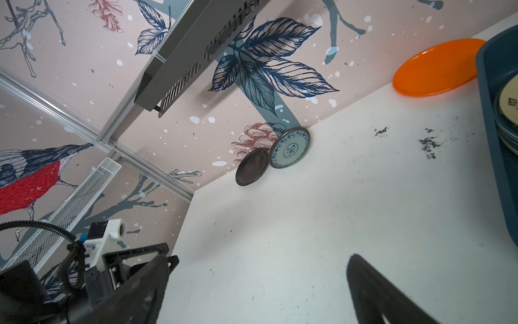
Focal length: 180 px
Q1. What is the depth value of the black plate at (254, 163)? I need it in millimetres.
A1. 657 millimetres.

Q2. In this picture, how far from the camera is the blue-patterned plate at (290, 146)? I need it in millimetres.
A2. 582 millimetres.

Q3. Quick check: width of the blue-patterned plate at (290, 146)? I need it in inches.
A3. 5.9 inches.

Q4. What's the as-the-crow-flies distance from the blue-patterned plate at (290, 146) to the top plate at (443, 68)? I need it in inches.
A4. 14.9 inches.

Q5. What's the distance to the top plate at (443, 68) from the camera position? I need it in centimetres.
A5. 38.5 centimetres.

